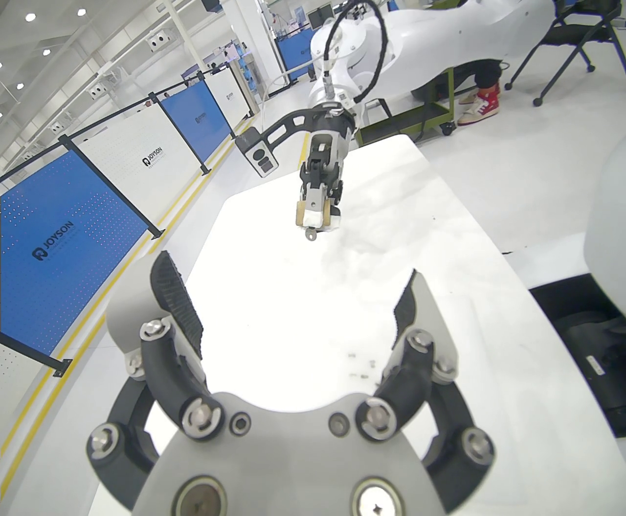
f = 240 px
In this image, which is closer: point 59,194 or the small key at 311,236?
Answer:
Going with the small key at 311,236.
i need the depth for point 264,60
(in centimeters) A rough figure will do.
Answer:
Somewhere near 448 cm.
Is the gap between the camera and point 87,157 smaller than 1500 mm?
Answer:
no
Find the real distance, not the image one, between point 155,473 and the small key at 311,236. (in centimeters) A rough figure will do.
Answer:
Around 27 cm, point to point.
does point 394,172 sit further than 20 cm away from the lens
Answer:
yes
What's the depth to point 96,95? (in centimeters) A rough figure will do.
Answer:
About 392 cm from the camera.
